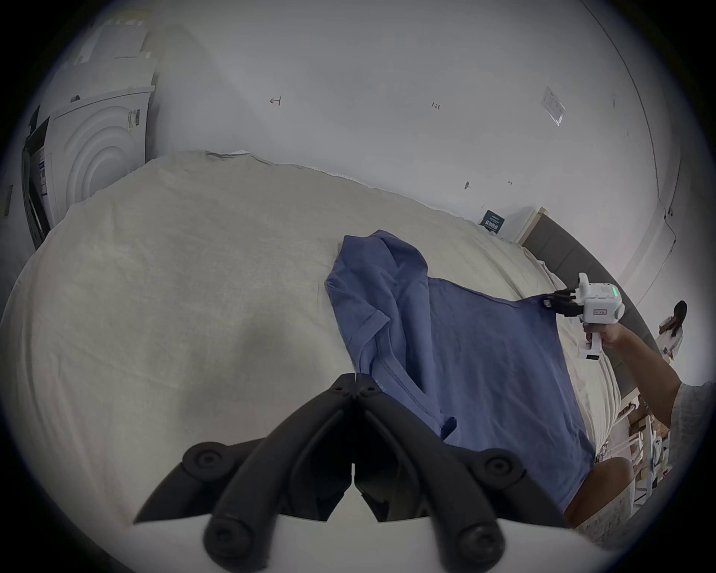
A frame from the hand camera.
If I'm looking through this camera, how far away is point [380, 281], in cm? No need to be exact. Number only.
29
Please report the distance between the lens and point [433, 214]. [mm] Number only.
784
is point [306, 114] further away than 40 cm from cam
Yes
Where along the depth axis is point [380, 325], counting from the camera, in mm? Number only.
242
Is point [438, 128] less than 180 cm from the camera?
Yes
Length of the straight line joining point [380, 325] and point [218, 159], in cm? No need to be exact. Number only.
78
